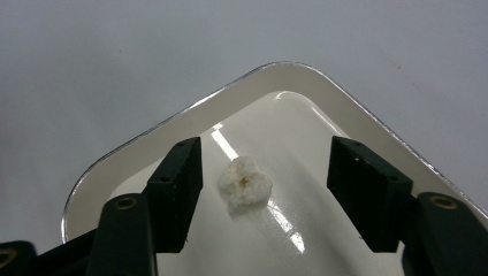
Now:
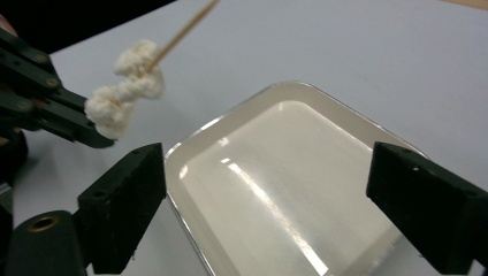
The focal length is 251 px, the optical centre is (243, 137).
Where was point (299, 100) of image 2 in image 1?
[302, 93]
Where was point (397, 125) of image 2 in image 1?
[442, 153]
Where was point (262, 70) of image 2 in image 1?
[249, 32]
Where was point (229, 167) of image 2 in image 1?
hidden
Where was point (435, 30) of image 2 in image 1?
out of view
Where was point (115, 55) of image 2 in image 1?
out of view
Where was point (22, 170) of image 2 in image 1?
out of view
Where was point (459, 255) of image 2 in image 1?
on the gripper
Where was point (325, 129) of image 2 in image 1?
hidden
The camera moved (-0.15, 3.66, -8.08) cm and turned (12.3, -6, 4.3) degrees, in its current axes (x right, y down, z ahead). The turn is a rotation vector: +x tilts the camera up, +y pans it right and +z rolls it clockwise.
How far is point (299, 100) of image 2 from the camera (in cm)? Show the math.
In image 1: (302, 93)
Lens distortion: small
Without the rotation = (302, 93) rotated by (-12.3, 6, -4.3) degrees = (328, 141)
Shift in y = 141 - 100 = 41 px
Pixels from centre = 141 - 137 = 4 px
Depth = (focal length * move down - pixels from centre * move ahead) / shift = (251 * 3.66 - 4 * (-8.08)) / 41 = (918.66 - (-32.32)) / 41 = 950.98 / 41 = 23.2 cm
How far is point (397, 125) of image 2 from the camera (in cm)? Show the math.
In image 1: (442, 153)
Lens distortion: small
Without the rotation = (442, 153) rotated by (-12.3, 6, -4.3) degrees = (500, 195)
Shift in x = 500 - 397 = 103 px
Pixels from centre = 500 - 243 = 257 px
Depth = (focal length * move right - pixels from centre * move ahead) / shift = (251 * (-0.15) - 257 * (-8.08)) / 103 = (-37.65 - (-2076.56)) / 103 = 2038.91 / 103 = 19.8 cm
